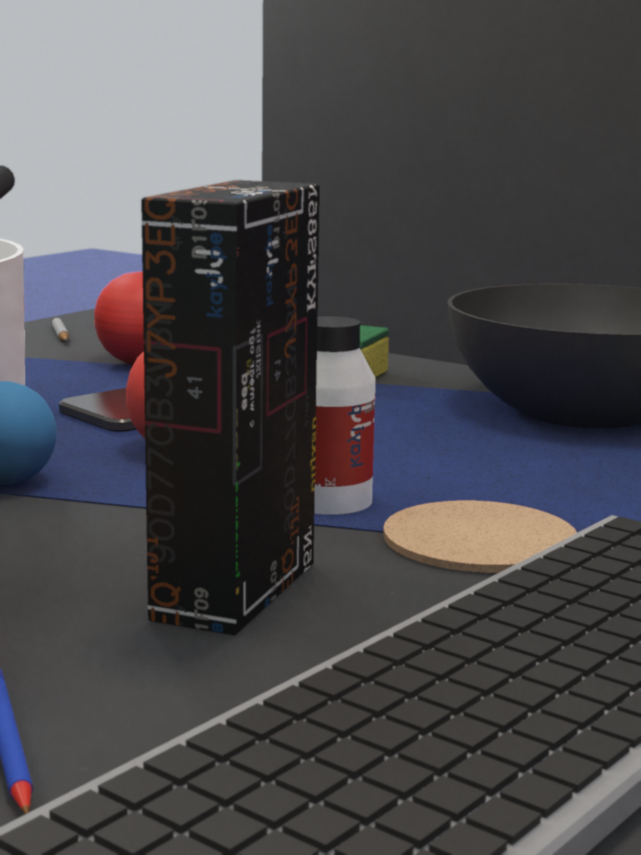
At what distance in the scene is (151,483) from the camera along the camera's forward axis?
0.572 m

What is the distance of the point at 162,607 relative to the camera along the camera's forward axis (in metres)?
0.585

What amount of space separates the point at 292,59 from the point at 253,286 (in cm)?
95.0

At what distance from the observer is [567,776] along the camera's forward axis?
1.416 feet

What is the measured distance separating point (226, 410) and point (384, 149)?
902 mm

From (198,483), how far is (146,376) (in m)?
0.048

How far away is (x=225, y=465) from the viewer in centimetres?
55.8

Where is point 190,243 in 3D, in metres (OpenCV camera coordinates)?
(-0.050, -0.071, 0.540)

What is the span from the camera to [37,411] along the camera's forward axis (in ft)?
2.455

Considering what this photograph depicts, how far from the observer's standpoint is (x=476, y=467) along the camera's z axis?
815 millimetres

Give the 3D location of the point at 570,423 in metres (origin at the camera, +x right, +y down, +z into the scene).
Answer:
(0.161, -0.002, 0.900)

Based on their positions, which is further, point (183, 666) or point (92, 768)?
point (183, 666)

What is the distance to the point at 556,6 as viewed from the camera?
1272 mm

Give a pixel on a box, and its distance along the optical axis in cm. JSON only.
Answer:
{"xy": [229, 397], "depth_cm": 55.0}

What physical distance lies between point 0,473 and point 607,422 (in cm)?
38.4

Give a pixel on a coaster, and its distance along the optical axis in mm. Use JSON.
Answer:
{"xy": [473, 534], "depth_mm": 688}

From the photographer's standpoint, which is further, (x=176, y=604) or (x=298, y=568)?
(x=298, y=568)

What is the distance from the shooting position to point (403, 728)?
1.512 feet

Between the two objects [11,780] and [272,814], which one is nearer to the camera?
[272,814]
